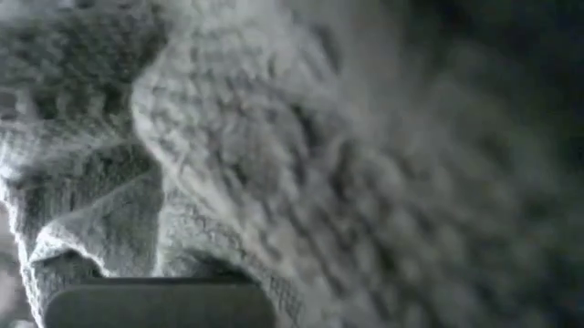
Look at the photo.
The range from the camera to the spot at (364,272) is 3 inches.
The estimated depth of the spot at (353,279) from the camera is 3 inches.
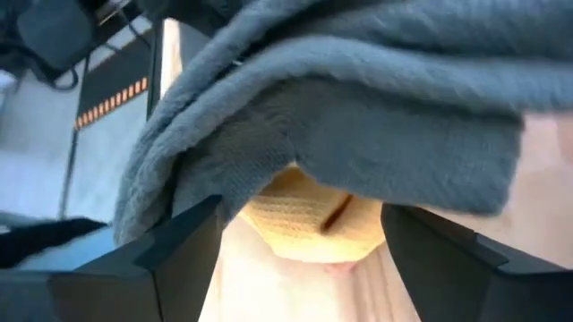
The range from the camera to the spot at (244,238) is 8 inches.
The estimated depth of the spot at (549,205) from the camera is 5 inches.
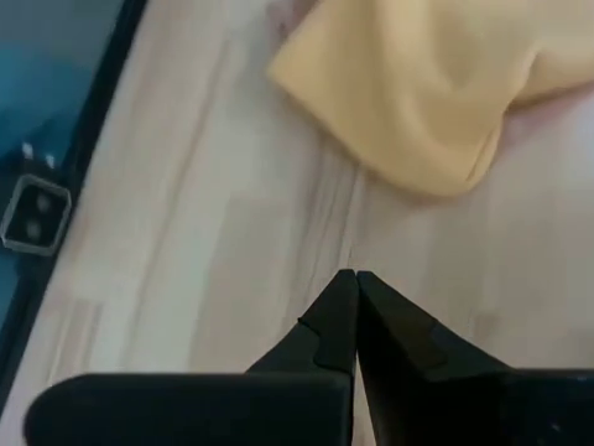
The range from the camera to the spot at (183,231) is 12 inches.
The estimated depth of the spot at (152,97) from the camera is 13 inches.
